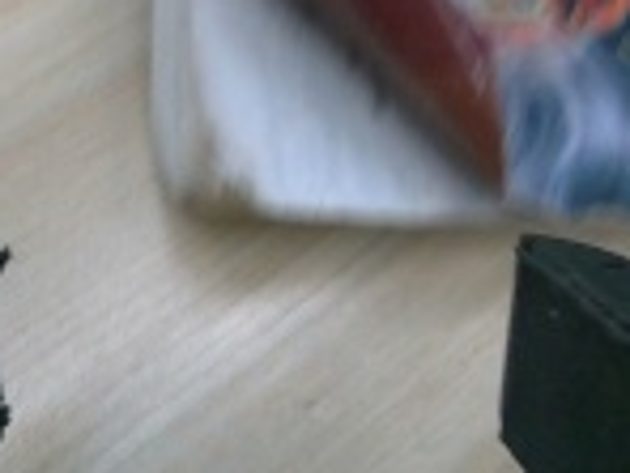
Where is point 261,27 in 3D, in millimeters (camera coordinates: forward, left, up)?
(139, 8, 31)

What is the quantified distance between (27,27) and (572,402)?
10.8 cm

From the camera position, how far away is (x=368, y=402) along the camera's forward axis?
13.1cm

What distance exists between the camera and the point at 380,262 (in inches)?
5.56

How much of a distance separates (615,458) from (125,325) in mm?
71

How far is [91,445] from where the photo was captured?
121mm

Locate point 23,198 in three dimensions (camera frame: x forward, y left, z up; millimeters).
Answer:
(137, 45, 6)

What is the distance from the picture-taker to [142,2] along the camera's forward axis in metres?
0.158

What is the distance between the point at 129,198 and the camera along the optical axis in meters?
0.140

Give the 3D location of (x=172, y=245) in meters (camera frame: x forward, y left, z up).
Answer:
(0.137, 0.022, -0.001)

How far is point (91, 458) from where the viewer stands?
0.121 metres

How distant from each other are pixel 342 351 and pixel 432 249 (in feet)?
0.073

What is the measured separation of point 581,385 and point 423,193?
0.187 ft

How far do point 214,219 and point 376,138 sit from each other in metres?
0.027

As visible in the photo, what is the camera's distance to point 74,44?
0.151 metres

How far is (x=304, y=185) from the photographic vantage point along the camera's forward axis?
137 mm

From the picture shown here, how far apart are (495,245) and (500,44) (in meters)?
0.030

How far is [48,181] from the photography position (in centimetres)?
13.9
